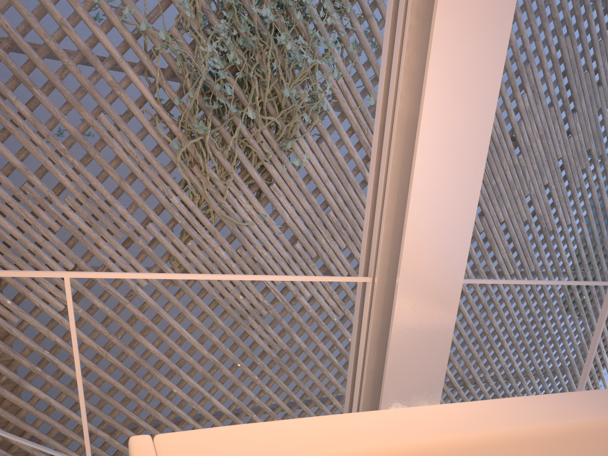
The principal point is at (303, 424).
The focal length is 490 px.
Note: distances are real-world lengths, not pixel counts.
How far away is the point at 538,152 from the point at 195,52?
214cm

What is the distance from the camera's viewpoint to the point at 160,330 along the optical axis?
7.54 feet

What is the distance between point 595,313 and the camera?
414 cm

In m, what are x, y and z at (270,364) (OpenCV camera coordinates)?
(-0.19, -0.33, 2.72)

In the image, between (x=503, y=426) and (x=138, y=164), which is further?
(x=138, y=164)

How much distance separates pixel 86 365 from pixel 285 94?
1465 mm

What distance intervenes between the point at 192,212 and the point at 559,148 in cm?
236

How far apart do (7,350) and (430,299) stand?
1.83 m

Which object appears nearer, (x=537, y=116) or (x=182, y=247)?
(x=182, y=247)

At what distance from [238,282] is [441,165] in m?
1.65

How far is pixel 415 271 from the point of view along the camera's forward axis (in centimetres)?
92

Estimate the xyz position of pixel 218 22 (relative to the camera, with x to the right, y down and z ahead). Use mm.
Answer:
(-339, -1598, 1941)

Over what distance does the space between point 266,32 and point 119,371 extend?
2438mm

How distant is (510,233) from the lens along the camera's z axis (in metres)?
3.11

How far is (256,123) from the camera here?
2.15 meters

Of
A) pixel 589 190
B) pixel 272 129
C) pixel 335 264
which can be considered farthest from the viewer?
pixel 589 190

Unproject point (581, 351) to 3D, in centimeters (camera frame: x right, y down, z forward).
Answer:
(232, -61, 408)

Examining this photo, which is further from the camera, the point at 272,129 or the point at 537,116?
the point at 537,116

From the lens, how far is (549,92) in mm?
2848

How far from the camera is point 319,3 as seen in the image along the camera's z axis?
7.02ft

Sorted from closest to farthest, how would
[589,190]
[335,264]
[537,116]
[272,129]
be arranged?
[272,129] < [335,264] < [537,116] < [589,190]

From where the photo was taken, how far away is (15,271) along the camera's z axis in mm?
770

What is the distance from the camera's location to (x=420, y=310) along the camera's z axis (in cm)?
96
